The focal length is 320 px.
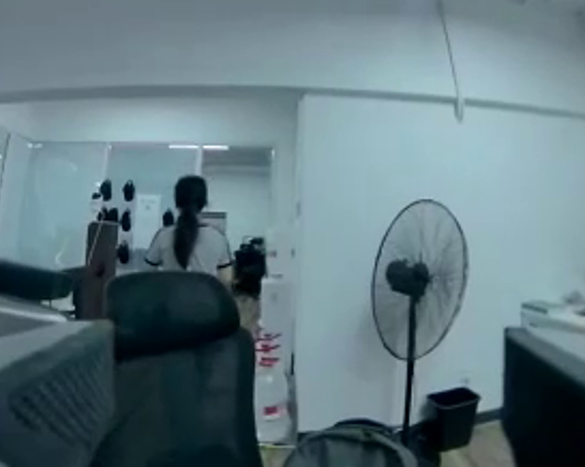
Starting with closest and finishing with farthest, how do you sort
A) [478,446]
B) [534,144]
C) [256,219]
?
[478,446]
[534,144]
[256,219]

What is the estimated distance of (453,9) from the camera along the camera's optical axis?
1868mm

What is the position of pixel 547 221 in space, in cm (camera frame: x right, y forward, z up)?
(177.6, 192.6, 1.3)

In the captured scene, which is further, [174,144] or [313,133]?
[174,144]

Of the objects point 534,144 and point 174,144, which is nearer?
point 534,144

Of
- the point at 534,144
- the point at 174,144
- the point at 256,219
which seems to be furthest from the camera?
the point at 256,219

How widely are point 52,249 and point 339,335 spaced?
3886 mm

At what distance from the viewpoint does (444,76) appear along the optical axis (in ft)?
6.136

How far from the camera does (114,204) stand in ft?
12.467

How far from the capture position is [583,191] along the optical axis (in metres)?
1.929

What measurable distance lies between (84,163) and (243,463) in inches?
166.19

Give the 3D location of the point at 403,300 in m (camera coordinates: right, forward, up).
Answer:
(0.590, 1.702, -0.373)

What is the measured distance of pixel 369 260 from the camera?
190.7 cm

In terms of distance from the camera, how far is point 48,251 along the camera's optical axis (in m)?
3.757

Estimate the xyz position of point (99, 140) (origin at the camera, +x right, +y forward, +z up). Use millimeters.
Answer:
(-2550, 3768, 1137)

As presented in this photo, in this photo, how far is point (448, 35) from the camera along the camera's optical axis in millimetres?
1871

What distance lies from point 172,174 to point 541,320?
389.1 centimetres

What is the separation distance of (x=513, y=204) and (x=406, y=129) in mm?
903

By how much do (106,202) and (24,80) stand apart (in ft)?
7.007

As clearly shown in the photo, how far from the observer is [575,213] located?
1.928m

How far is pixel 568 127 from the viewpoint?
6.317 feet

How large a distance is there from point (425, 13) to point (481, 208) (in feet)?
4.730
